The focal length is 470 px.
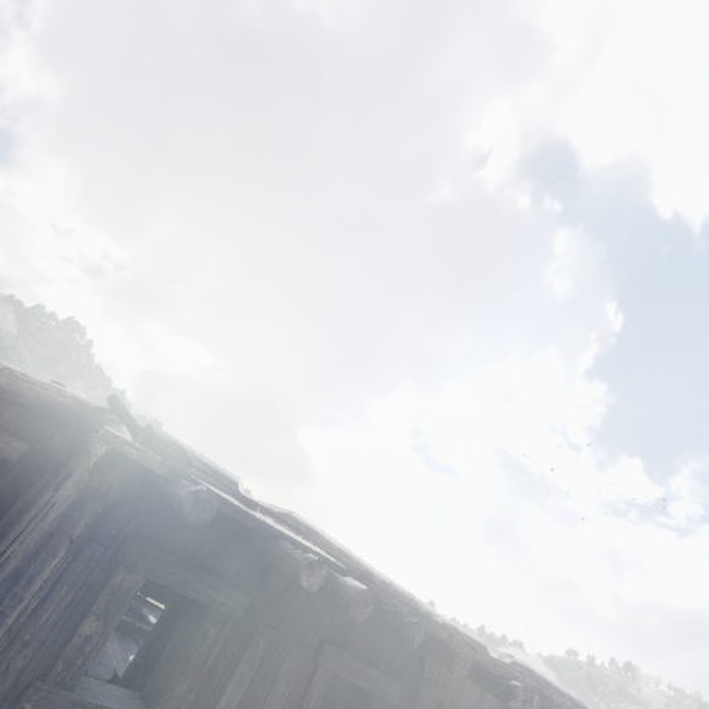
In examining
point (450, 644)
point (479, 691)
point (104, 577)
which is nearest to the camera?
point (104, 577)

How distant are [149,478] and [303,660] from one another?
8.21ft

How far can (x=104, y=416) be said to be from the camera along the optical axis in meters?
5.58

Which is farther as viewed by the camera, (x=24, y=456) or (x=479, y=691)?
(x=479, y=691)

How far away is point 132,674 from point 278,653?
7.91ft

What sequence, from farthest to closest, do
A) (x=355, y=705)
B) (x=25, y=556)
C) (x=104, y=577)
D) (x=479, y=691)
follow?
1. (x=479, y=691)
2. (x=355, y=705)
3. (x=104, y=577)
4. (x=25, y=556)

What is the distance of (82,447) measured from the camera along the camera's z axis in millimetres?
5413

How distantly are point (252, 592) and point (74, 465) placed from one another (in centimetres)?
242

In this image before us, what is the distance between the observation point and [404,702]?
5303 mm

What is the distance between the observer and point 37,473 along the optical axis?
207 inches

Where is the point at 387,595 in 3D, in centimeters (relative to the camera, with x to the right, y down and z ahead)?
(27, 205, 388)

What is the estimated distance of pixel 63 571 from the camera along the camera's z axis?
341 centimetres

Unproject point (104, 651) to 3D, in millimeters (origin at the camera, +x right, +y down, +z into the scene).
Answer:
(-4301, 5123, 7498)

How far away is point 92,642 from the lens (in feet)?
11.2

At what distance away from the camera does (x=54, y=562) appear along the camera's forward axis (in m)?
3.36

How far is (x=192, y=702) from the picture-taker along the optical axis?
3.85 m

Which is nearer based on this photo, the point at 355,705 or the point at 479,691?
the point at 355,705

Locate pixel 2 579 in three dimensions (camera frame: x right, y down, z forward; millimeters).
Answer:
(-2650, 1696, 3268)

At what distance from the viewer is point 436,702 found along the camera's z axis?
560 cm

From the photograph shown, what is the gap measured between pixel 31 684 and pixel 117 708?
702mm

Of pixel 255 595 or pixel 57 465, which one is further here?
pixel 57 465

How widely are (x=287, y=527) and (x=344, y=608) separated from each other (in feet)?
4.26

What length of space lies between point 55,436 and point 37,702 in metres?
3.03
